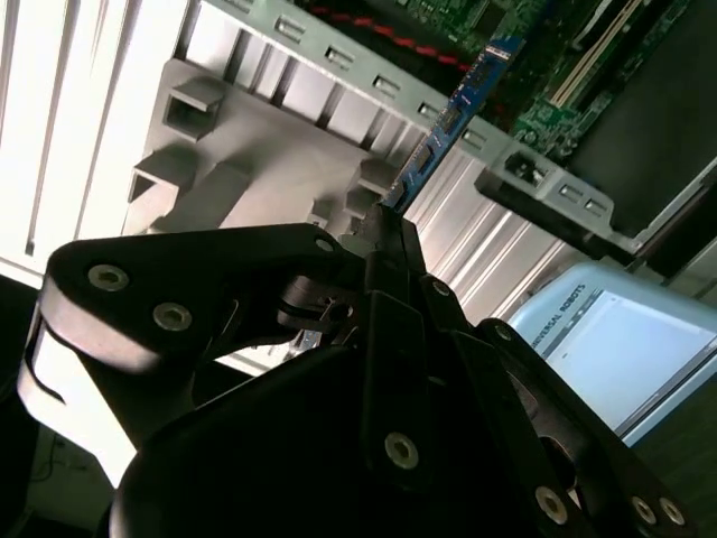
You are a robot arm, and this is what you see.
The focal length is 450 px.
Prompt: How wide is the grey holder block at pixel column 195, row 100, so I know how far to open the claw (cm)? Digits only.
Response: 3.8

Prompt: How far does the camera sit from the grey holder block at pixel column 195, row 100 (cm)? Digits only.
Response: 30.9

